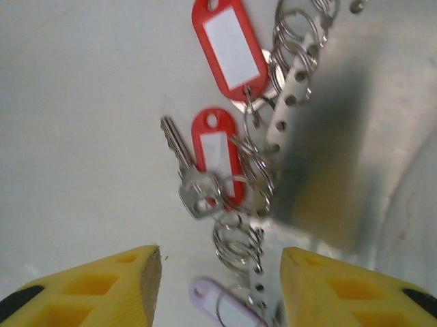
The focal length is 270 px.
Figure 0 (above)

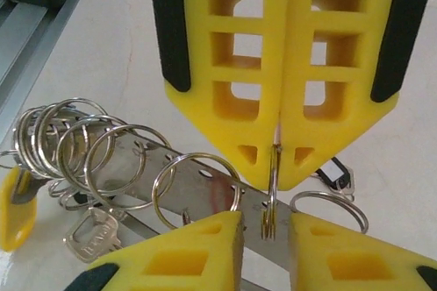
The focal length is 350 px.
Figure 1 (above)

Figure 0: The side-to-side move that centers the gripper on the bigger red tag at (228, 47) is 0.3 cm to the right.
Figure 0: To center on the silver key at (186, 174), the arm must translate left.
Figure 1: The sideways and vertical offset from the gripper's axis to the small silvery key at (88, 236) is 9.2 cm to the left and 6.9 cm down.
